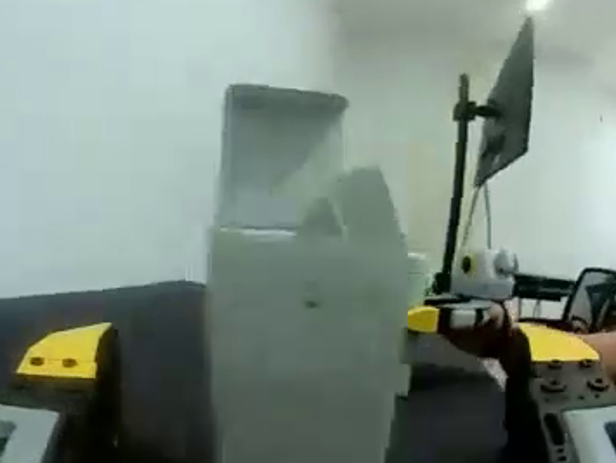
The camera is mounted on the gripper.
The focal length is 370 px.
**Question:** depth from camera for the spot at 524,177
Tell me briefly.
**Answer:** Maybe 7.4 ft.

**Question:** Which is further off, the spot at 302,47 or the spot at 493,170? Tell me briefly.
**Answer:** Farther: the spot at 302,47

**Question:** How far away from the viewer does the spot at 582,208 sit? Answer in a sentence.
**Answer:** That's 7.2 ft.

